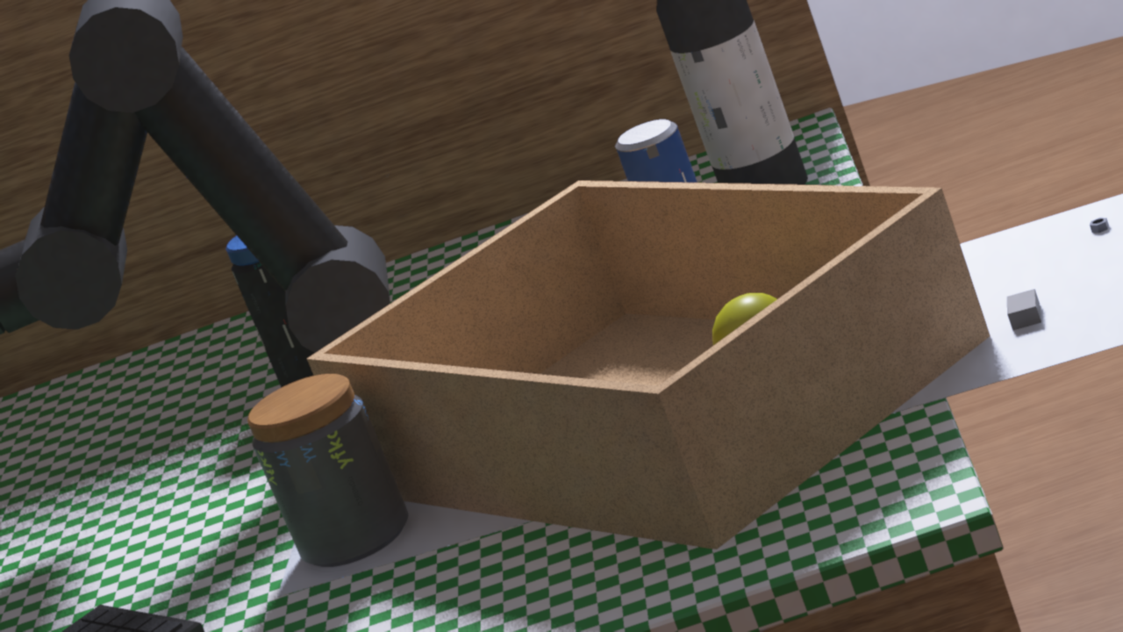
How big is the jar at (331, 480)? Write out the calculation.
Real span ≈ 14.0 cm
Endpoints: (290, 383), (363, 557)
Apparent span = √((363 - 290)² + (557 - 383)²) = 189 px
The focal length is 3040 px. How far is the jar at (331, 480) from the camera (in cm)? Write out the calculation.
Depth = focal length × real span / apparent span = 3040 × 14.0 / 189 = 225.2 cm
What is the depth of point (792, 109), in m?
2.806
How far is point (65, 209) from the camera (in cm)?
242.2
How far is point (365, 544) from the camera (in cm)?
222.1
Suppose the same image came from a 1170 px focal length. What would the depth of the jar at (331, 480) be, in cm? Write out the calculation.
Depth = focal length × real span / apparent span = 1170 × 14.0 / 189 = 86.7 cm
